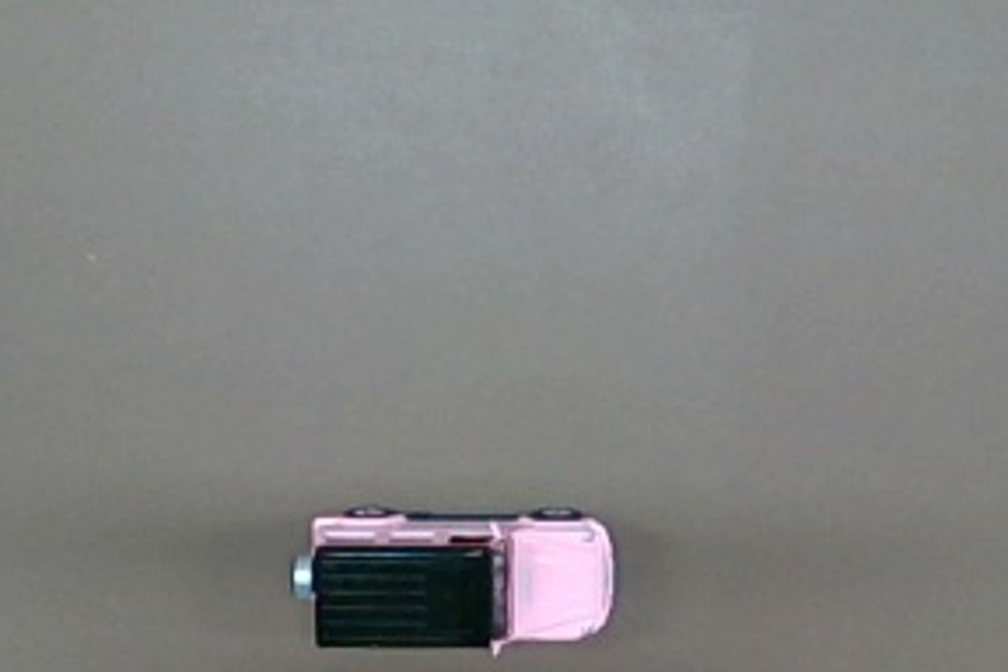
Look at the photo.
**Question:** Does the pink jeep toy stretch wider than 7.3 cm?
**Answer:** No

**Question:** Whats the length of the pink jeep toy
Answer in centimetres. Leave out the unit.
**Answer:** 13.0

